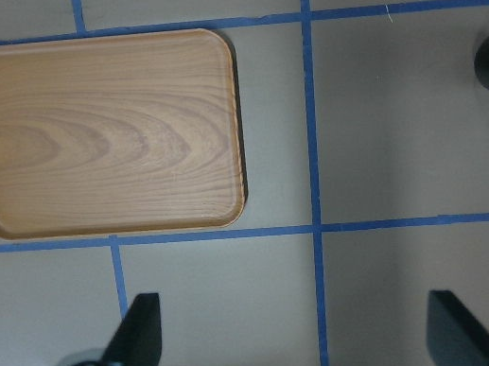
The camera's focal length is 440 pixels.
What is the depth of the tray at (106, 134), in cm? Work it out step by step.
Actual span ≈ 22.2 cm
Opposite edges: (91, 39), (107, 232)
Apparent span = sqrt((107 - 91)^2 + (232 - 39)^2) = 194 px
Distance = focal length * actual span / apparent span = 440 * 22.2 / 194 = 50.4 cm
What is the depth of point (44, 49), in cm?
47.5
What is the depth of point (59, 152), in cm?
49.8
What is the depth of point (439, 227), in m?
0.505
